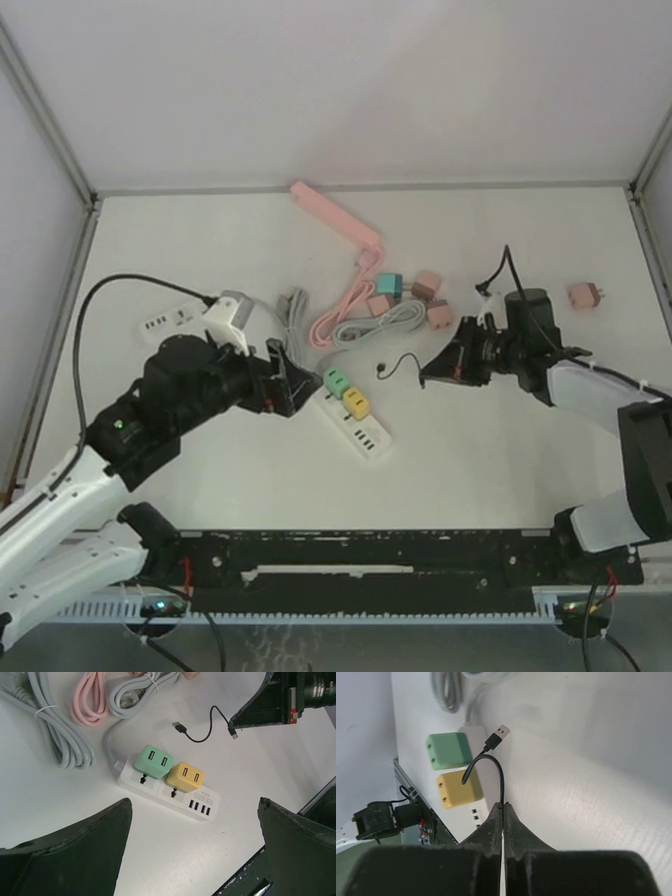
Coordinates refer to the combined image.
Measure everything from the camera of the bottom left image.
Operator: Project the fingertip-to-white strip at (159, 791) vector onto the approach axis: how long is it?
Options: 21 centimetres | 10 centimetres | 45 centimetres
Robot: 10 centimetres
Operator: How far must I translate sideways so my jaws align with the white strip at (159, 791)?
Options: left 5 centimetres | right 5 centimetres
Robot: left 5 centimetres
